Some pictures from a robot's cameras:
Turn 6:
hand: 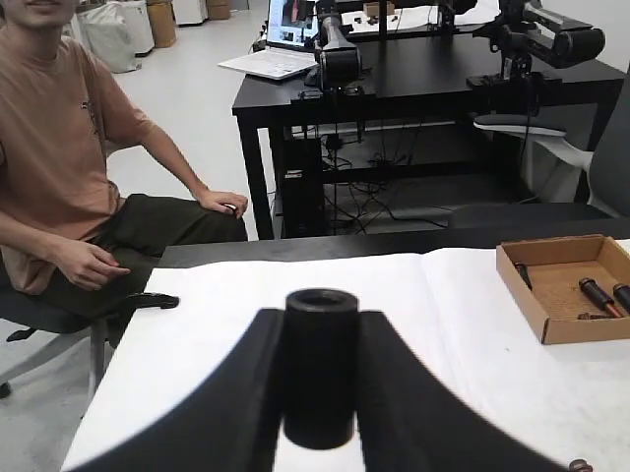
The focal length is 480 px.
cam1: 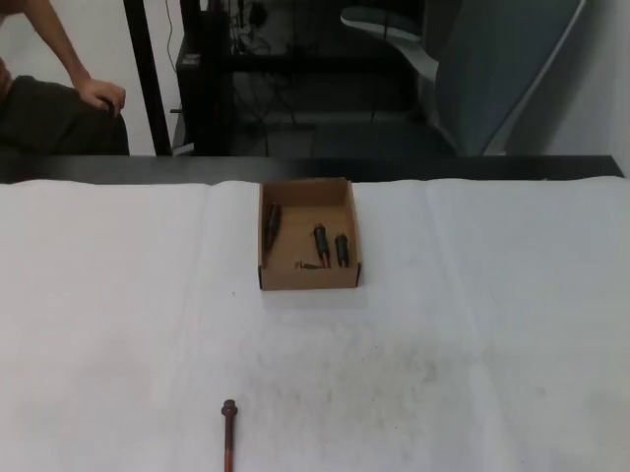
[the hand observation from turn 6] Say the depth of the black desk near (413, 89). Its depth is about 1.47 m.
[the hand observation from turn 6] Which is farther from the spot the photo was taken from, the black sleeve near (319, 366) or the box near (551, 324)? It would be the box.
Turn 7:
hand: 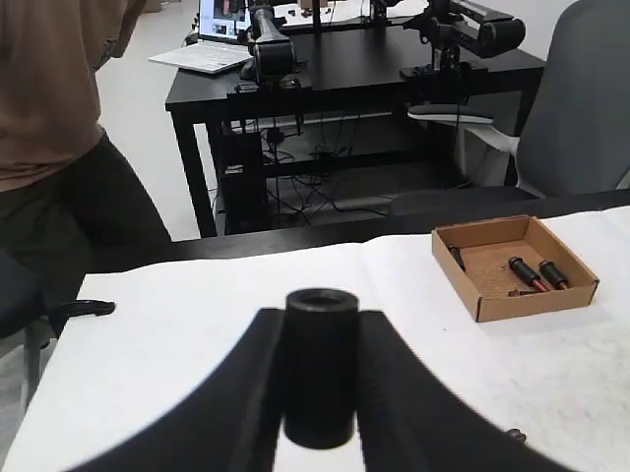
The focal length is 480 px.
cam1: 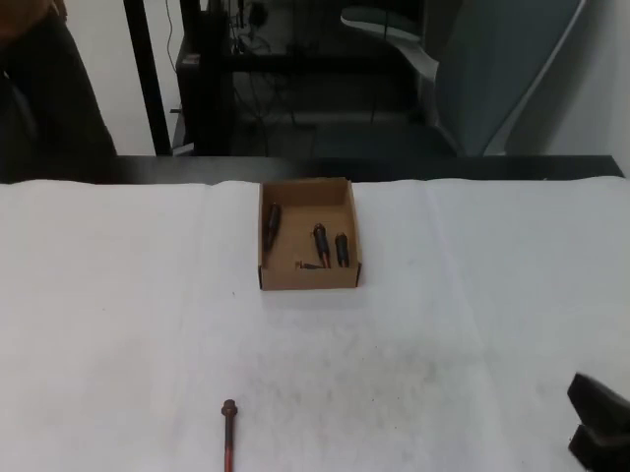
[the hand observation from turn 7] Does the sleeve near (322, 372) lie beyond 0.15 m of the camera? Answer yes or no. No.
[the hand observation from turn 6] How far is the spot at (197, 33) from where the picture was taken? 6.03 m, roughly.
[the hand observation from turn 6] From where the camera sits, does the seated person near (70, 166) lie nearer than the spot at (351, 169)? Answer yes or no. Yes.
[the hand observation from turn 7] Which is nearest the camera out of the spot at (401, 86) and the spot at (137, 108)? Should be the spot at (401, 86).
